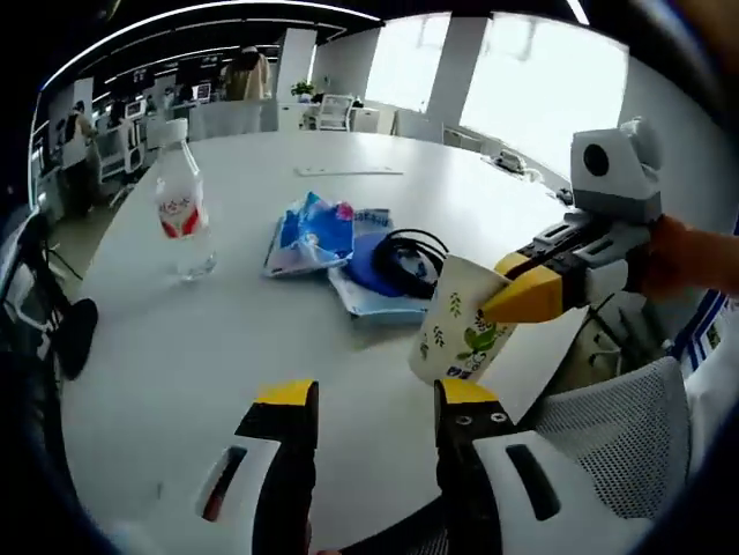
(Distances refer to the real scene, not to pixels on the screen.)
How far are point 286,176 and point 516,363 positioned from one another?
1.739 feet

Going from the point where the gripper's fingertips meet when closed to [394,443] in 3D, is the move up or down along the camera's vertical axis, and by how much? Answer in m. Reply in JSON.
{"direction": "down", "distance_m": 0.076}

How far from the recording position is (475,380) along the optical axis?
0.476ft

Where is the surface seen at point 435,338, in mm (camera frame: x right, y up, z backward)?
(37, -38, -145)

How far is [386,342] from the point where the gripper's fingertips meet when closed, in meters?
0.10

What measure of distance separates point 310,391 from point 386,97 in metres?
4.37

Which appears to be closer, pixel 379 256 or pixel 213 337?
pixel 213 337

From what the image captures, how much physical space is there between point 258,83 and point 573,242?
9.287 ft

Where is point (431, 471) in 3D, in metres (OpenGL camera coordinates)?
(0.041, -0.147, -0.137)

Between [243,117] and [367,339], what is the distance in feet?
3.69

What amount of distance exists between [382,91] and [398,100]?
1.496 ft

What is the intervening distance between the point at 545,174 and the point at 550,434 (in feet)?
8.57

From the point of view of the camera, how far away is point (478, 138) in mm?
2323

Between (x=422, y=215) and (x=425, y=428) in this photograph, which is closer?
(x=425, y=428)

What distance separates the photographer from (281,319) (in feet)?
0.71

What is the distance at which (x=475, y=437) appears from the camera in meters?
0.06

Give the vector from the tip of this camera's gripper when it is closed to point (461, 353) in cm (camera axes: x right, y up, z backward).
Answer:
(5.4, 0.4, -1.2)

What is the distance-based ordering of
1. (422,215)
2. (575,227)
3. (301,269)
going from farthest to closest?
(422,215)
(301,269)
(575,227)

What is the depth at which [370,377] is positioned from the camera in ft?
0.63

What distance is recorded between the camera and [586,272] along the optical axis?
0.318ft

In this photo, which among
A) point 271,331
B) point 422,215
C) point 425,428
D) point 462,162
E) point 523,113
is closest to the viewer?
point 425,428

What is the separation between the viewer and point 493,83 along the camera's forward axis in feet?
6.30

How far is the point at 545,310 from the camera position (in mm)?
107

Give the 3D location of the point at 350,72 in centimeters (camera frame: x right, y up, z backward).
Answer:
(-53.0, 408.9, -361.9)

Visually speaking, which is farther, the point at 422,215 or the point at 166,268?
the point at 422,215

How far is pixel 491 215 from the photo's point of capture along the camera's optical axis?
547mm

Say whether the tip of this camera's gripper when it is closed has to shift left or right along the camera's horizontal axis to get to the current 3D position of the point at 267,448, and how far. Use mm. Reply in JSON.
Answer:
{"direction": "left", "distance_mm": 30}
